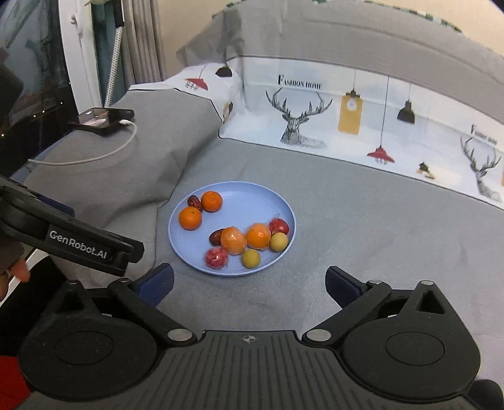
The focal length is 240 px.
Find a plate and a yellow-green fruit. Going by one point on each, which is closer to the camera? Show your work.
Plate: at (249, 202), depth ≈ 41.0 cm
Yellow-green fruit: at (279, 241), depth ≈ 32.5 cm
Compare the depths: 32.5 < 41.0
Closer to the camera: yellow-green fruit
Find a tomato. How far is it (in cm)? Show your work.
Pixel: (277, 225)
Opposite edges: (268, 225), (288, 226)
Size in pixels = √((288 - 268)² + (226 - 225)²) = 20 px
Actual size ≈ 3.0 cm
Depth = focal length · actual size / size in pixels = 240 · 3.0 / 20 = 36.0 cm
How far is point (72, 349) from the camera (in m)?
0.040
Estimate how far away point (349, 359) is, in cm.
4.6
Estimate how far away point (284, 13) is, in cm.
49.2
